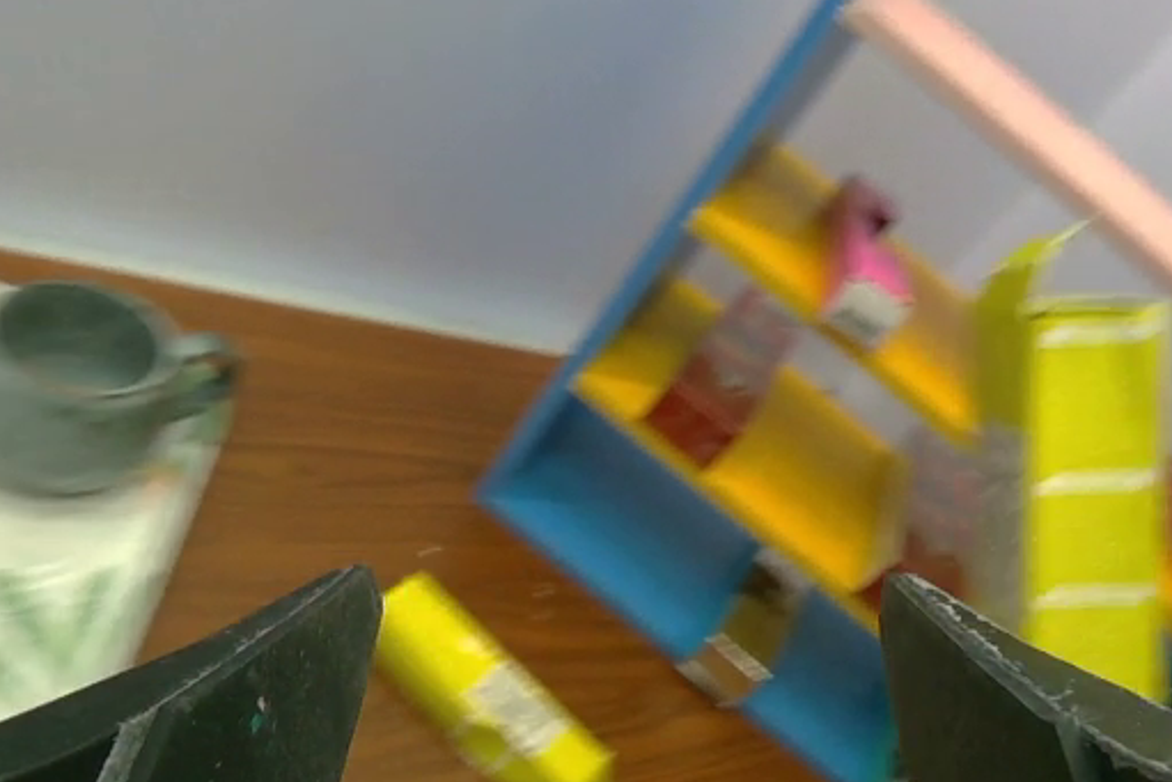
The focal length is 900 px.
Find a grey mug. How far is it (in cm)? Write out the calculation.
Pixel: (42, 358)
Endpoints: (58, 493), (124, 295)
Apparent size = √((124 − 58)² + (493 − 295)²) = 209 px
True size ≈ 10.6 cm
Distance = focal length × true size ÷ apparent size = 900 × 10.6 ÷ 209 = 45.6 cm
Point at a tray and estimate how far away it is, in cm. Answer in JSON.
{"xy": [47, 588], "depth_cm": 43.3}
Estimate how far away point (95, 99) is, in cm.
53.5
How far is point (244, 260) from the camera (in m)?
0.65
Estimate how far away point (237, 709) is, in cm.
9.9
